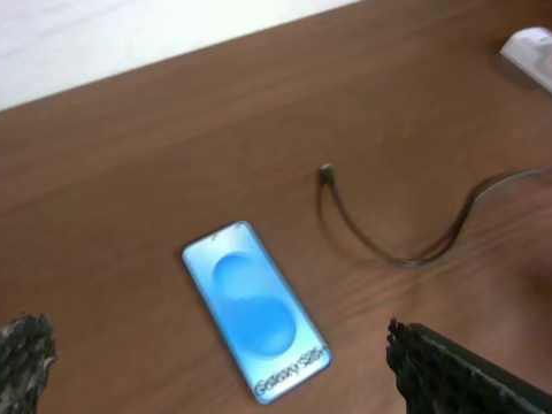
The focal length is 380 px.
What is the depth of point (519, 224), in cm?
39.8
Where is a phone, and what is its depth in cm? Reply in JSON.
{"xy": [277, 345], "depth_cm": 32.7}
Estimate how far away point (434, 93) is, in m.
0.498
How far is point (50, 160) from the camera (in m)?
0.436
